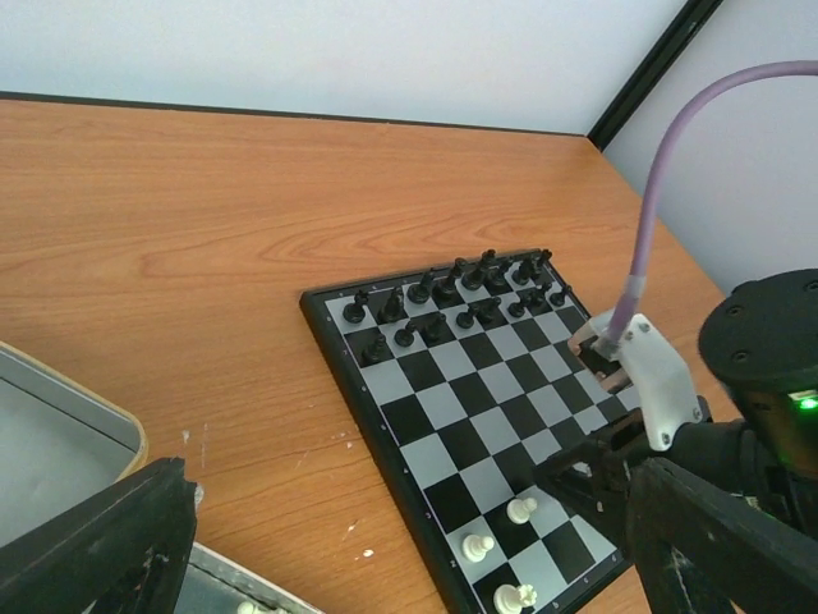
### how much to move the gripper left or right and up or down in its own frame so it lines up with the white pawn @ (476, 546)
0.041 metres to the right, then 0.194 metres down

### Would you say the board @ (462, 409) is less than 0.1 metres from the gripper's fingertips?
no

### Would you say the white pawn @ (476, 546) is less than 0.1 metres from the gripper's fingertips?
no

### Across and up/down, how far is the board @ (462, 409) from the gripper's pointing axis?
0.039 metres to the right, then 0.158 metres down

